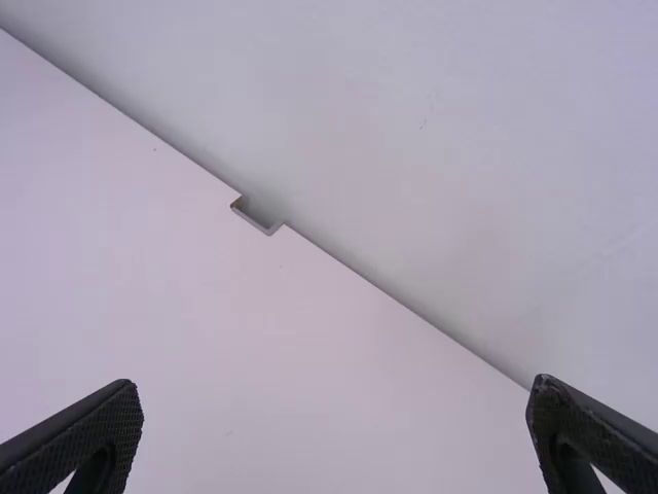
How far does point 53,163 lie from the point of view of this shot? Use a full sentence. The camera is separated from point 53,163 by 44.4 centimetres.
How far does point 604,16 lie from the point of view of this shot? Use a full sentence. The camera is separated from point 604,16 by 27.2 centimetres.
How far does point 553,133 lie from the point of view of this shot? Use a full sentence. The camera is separated from point 553,133 by 32.7 centimetres.
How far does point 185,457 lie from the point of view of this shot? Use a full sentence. The camera is separated from point 185,457 by 32.0 centimetres.
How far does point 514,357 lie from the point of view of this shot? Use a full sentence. The camera is separated from point 514,357 by 48.6 centimetres.
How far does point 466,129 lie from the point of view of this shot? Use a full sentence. The camera is separated from point 466,129 by 35.8 centimetres.
